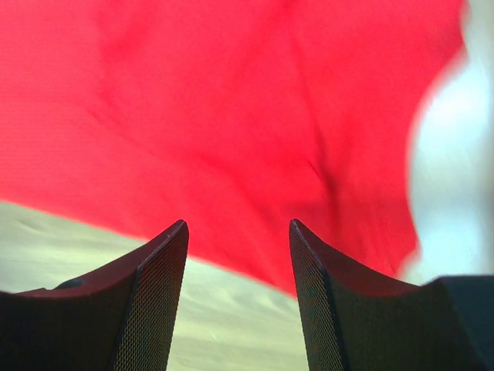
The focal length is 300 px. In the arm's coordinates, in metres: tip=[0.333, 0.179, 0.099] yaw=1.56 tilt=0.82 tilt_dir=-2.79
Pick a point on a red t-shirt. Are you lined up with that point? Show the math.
Red t-shirt: at (234, 117)
Where the gripper would land if it went straight down: (278, 201)
Offset right in the picture ≈ -0.033 m
Offset up in the picture ≈ 0.061 m
Picture right, in the arm's axes = (cos(yaw), sin(yaw)) = (cos(1.56), sin(1.56)) = (0.011, 1.000)
Picture up, in the arm's axes = (-sin(yaw), cos(yaw)) = (-1.000, 0.011)
Move = offset right * picture right + offset up * picture up = -0.033 * (0.011, 1.000) + 0.061 * (-1.000, 0.011) = (-0.061, -0.032) m
New position = tip + move = (0.333, 0.179) + (-0.061, -0.032) = (0.272, 0.147) m
Distance to move = sqrt((-0.061)^2 + (-0.032)^2) = 0.069 m
Lined up (within 0.02 m)? 0.069 >= 0.02, so no
